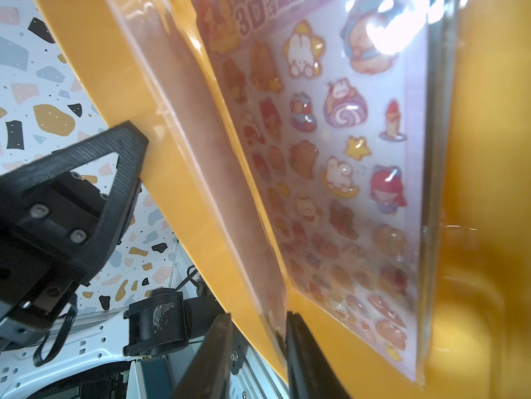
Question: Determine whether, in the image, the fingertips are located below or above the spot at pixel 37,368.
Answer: above

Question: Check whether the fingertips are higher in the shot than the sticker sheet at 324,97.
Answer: no

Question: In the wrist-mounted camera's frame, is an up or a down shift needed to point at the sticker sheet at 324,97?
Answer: up

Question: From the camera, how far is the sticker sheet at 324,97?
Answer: 85 millimeters

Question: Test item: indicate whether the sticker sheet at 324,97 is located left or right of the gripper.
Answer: right

